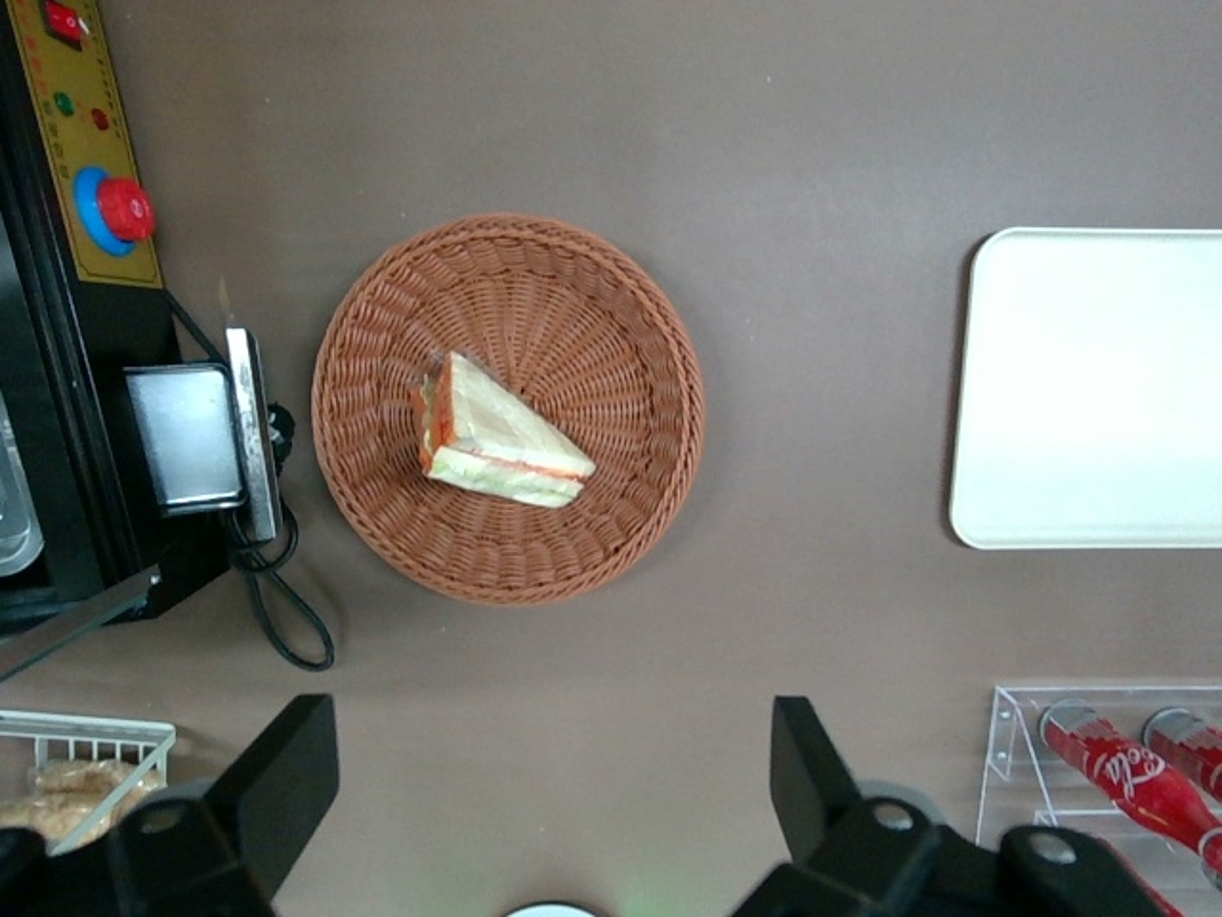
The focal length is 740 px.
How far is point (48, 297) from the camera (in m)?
0.451
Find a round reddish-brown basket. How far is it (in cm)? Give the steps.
Location: (527, 295)
Endpoints: (314, 408), (703, 408)
Size in pixels = 703 - 314 = 389 px
Real size ≈ 28.9 cm
Depth = focal length × real size / size in pixels = 740 × 28.9 / 389 = 55.0 cm
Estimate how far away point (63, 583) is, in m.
0.488
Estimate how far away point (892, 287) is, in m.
0.597
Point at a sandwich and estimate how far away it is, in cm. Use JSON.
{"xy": [485, 444], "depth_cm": 49.6}
